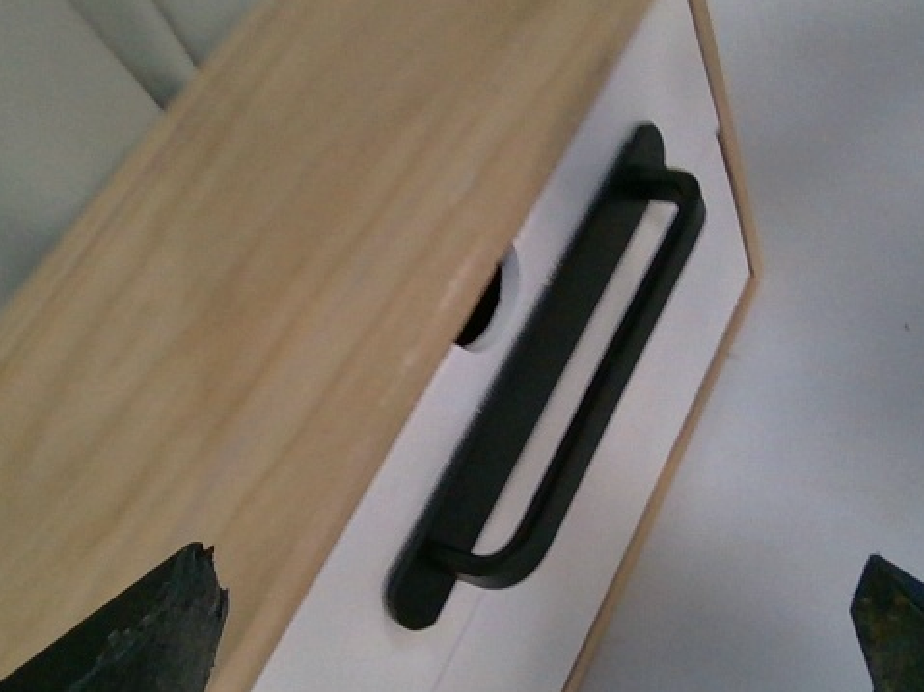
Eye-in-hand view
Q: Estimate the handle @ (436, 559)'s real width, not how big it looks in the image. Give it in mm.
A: 37 mm
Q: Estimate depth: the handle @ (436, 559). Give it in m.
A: 0.232 m
